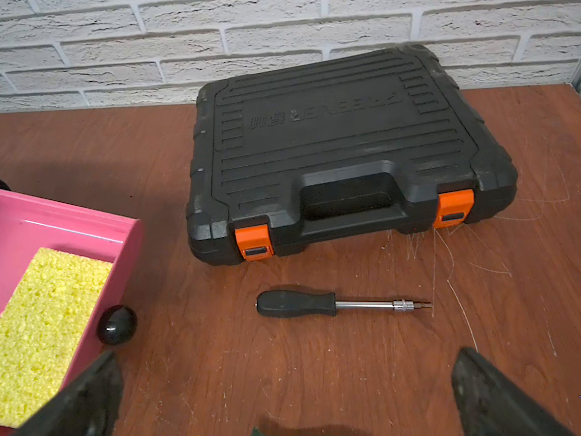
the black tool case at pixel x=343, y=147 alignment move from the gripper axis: right by 6.2 cm and down by 5.7 cm
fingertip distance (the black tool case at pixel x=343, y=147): 32.2 cm
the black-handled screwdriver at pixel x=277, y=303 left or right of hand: left
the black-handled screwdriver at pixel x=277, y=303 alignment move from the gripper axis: left by 1.4 cm and down by 18.0 cm
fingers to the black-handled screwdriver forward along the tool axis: 20.0 cm
